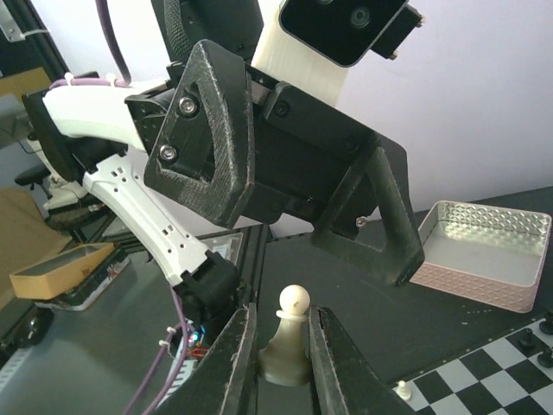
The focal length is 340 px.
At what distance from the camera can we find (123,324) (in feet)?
2.138

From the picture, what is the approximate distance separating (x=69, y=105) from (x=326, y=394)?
418mm

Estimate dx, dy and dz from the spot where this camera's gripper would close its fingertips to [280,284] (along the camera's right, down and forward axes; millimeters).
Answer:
(11, 108, 532)

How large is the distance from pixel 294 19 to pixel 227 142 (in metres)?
0.078

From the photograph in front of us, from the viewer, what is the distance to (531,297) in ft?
1.426

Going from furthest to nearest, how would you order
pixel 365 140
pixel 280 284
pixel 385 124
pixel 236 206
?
pixel 385 124
pixel 280 284
pixel 365 140
pixel 236 206

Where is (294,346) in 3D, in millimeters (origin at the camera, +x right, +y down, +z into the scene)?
(5, 35, 86)

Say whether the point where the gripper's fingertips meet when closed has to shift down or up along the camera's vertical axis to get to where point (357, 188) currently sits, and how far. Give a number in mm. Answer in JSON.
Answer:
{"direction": "up", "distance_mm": 43}

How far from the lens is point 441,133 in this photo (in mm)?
674

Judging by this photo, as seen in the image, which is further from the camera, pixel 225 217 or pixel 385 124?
pixel 385 124

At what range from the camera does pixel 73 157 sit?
0.429 metres

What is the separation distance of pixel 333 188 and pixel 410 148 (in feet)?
1.911

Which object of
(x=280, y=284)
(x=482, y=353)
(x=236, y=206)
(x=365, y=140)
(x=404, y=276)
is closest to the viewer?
(x=236, y=206)

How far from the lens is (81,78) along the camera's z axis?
414 millimetres

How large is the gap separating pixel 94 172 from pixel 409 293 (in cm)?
49.0

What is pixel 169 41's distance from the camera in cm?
23.0

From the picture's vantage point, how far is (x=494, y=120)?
2.146 ft

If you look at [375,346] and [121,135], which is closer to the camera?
[121,135]

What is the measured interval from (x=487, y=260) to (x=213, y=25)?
21.21 inches

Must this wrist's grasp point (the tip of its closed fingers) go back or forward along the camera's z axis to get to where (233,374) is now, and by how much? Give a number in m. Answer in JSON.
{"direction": "back", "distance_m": 0.037}

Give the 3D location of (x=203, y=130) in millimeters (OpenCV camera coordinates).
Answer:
(-28, -32, 138)

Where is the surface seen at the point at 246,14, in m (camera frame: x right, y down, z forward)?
(-0.016, -0.118, 0.204)

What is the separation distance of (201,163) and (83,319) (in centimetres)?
71.5

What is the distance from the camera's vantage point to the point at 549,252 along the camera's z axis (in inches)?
20.41

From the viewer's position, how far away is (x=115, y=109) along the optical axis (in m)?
0.325

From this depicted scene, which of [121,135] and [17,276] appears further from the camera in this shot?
[17,276]

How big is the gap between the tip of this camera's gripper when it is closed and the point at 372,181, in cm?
8.3
